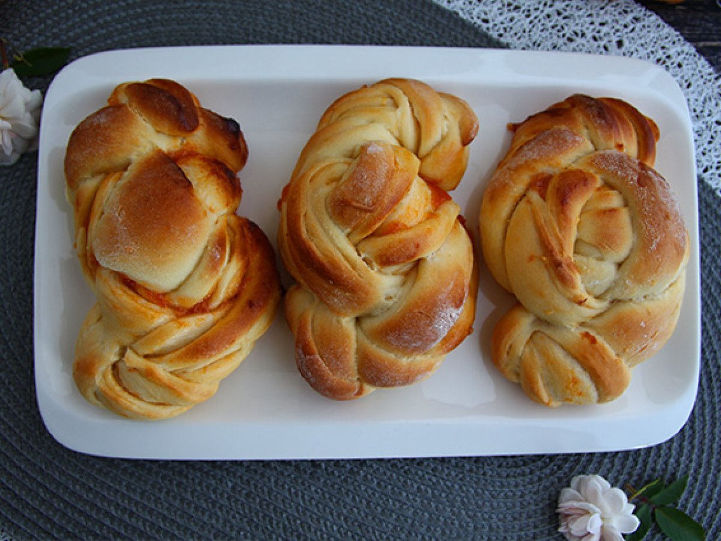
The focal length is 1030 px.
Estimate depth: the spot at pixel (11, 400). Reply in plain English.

The camera is 0.542 m from the spot at pixel (11, 400).

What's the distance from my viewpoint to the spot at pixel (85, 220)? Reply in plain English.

Its depth is about 0.499 m.

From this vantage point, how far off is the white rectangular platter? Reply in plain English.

I'd say 0.535 m.

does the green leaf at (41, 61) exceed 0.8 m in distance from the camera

No

